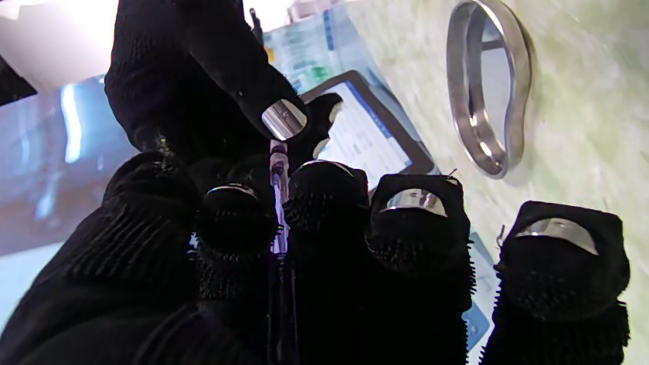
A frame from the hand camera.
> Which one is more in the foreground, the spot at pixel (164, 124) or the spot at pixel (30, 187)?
The spot at pixel (164, 124)
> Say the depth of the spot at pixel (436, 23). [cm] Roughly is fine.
52 centimetres
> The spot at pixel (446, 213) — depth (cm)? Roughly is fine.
9 centimetres
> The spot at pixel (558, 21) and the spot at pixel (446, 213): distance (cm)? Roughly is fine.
29 centimetres
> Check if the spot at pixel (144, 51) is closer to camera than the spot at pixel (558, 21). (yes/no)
Yes
